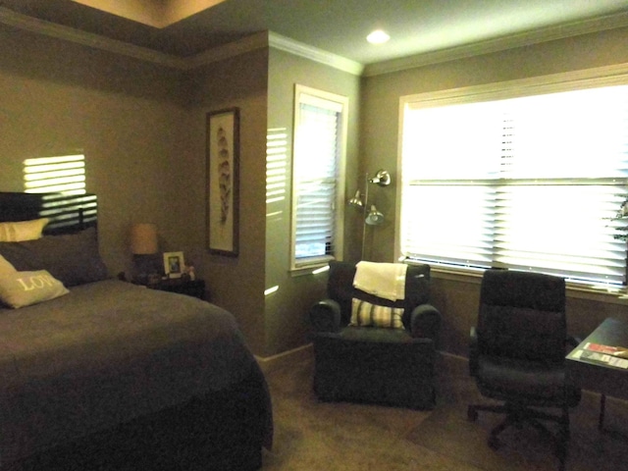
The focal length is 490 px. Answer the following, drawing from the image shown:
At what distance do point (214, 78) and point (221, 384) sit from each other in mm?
2736

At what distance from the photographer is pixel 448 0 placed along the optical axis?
118 inches

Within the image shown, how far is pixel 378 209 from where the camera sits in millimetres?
4531

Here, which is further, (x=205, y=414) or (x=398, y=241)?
(x=398, y=241)

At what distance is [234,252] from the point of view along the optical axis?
159 inches

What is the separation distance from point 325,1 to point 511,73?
1606 mm

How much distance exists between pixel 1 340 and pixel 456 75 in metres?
3.62

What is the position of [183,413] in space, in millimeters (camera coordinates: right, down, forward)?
(-610, 829, 2268)

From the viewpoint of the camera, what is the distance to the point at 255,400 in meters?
2.53

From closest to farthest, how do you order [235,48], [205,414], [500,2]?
[205,414] → [500,2] → [235,48]

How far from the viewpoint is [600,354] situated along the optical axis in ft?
7.18

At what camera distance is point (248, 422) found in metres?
2.50

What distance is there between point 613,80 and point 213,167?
3.07 m

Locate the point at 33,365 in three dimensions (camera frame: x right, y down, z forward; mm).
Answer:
(-1085, 504, 1888)

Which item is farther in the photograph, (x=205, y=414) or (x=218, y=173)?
(x=218, y=173)

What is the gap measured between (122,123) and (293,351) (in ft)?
7.83

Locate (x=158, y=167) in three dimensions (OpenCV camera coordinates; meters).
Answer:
(-1.38, -0.60, 4.32)

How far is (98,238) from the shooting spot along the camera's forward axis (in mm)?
3975

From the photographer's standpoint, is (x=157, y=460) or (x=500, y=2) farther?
(x=500, y=2)

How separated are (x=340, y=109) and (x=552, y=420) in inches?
115

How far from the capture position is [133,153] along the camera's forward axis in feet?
13.6

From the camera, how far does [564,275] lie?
11.8ft

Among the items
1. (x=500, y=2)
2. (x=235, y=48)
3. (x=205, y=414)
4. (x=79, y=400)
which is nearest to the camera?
(x=79, y=400)
